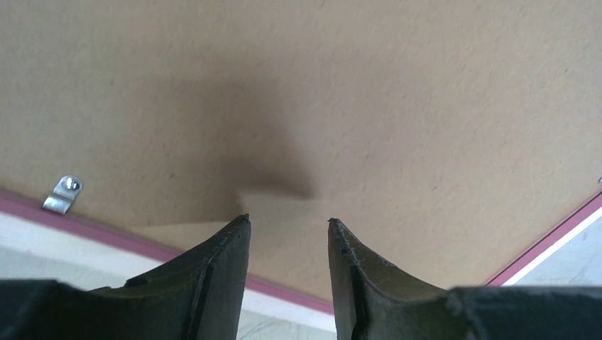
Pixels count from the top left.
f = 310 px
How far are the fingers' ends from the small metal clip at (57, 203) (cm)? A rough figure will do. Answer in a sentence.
From the end effector fingertips to the small metal clip at (57, 203) it is 10 centimetres.

